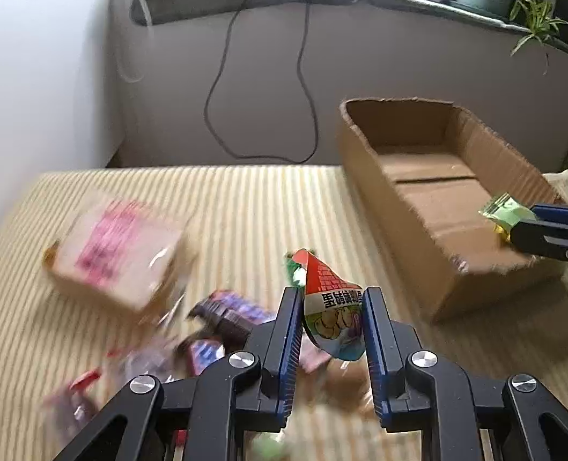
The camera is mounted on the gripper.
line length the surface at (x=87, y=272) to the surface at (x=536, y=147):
0.977 metres
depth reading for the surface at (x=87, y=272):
0.205 metres
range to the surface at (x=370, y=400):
0.177 metres
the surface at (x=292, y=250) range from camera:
0.270 metres
